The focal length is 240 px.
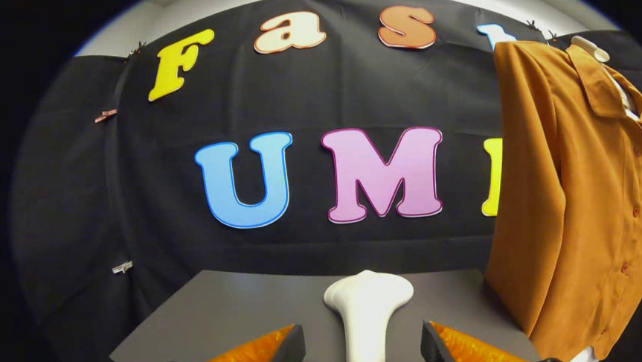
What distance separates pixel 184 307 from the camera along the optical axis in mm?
295

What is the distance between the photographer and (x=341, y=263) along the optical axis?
0.717m

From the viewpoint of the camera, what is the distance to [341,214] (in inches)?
27.80

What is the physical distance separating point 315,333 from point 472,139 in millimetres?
737

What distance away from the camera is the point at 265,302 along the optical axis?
30.6 cm

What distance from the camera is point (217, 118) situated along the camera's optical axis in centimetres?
70.8

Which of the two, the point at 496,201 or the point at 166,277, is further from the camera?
the point at 166,277

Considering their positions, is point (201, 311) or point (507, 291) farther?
point (201, 311)

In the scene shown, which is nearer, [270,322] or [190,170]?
[270,322]

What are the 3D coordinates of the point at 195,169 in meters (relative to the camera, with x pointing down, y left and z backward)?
(-0.062, 0.415, -0.729)

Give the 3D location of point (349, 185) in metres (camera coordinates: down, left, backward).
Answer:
(0.015, -0.080, -0.695)

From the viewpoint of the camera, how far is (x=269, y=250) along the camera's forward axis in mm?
735

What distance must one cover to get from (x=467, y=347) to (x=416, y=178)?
0.643 m

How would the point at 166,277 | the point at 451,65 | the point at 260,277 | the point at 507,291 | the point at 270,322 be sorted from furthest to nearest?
1. the point at 166,277
2. the point at 451,65
3. the point at 260,277
4. the point at 270,322
5. the point at 507,291

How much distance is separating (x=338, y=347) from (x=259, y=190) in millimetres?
580

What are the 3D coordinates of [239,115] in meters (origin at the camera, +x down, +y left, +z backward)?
(-0.240, 0.254, -0.703)

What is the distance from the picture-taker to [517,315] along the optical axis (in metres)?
0.168

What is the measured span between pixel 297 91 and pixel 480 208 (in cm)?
71.8

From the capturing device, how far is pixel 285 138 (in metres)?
0.701

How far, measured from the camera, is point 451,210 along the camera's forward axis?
67.5cm

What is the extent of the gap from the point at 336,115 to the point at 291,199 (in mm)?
308

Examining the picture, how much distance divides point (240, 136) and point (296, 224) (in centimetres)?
35.3

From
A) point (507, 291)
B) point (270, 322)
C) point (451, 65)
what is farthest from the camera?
point (451, 65)
